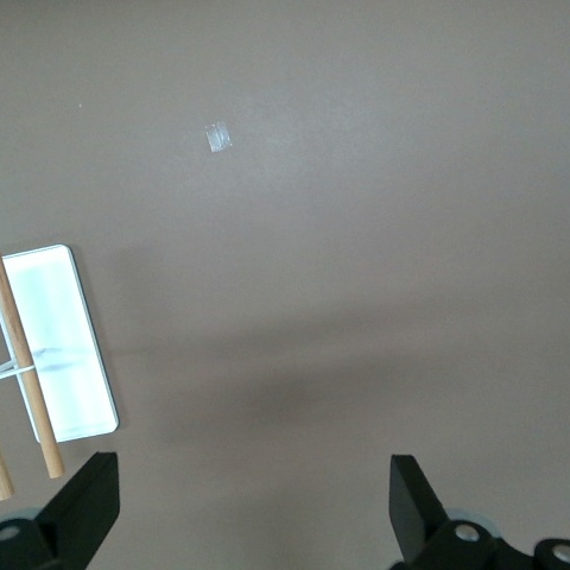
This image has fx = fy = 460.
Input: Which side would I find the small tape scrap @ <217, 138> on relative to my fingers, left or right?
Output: Going by the photo, left.
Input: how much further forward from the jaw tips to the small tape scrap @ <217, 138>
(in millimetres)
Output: 382mm from the fingertips.
